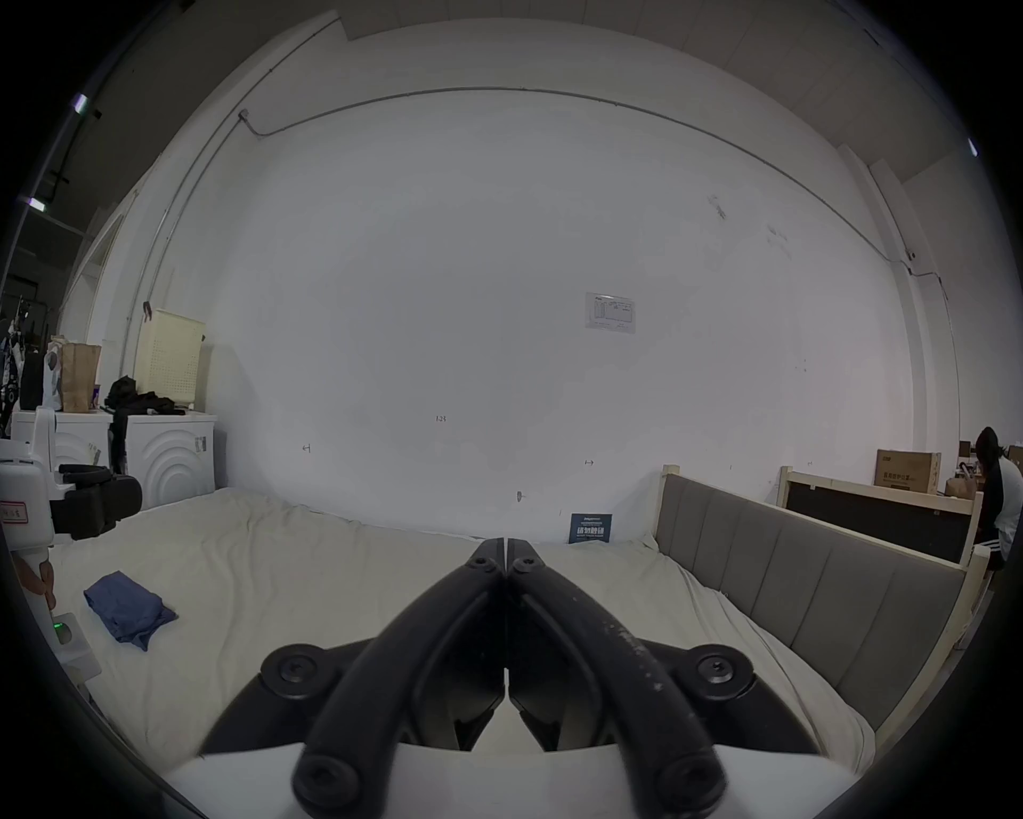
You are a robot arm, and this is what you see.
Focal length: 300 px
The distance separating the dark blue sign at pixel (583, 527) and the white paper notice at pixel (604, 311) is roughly 91.3 centimeters.
